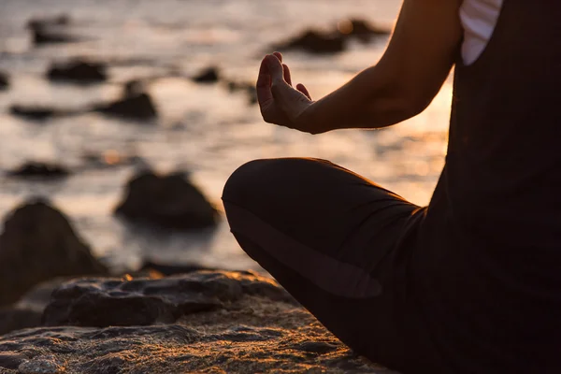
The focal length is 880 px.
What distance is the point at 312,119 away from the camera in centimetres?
238

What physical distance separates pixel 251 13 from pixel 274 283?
181ft

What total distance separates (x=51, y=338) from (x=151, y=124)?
54.9 feet

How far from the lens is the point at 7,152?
16594 millimetres

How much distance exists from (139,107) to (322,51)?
1499 cm

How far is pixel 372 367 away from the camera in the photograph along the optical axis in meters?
2.53

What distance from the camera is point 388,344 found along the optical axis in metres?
2.35

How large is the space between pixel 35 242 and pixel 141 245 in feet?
10.3

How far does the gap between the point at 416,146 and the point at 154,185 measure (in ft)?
19.8

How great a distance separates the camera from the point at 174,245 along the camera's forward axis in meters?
12.1

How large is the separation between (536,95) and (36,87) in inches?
1000

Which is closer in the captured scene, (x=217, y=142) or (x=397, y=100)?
(x=397, y=100)

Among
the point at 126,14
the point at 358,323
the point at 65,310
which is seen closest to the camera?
the point at 358,323

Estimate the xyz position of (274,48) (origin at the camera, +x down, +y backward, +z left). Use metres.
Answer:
(-5.82, -36.97, 0.25)

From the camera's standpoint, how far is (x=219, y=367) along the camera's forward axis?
2.70 m

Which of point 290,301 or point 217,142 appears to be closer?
point 290,301

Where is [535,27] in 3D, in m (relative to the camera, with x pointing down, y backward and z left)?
(-0.33, -1.82, -0.52)

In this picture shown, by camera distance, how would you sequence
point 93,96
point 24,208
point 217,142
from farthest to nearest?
point 93,96, point 217,142, point 24,208

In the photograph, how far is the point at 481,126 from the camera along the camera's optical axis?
6.34 ft

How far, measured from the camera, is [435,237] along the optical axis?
2123 mm

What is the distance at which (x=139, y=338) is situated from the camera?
10.5ft

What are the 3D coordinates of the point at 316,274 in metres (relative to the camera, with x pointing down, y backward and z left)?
(0.24, -2.41, -0.10)

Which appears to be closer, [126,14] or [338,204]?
[338,204]
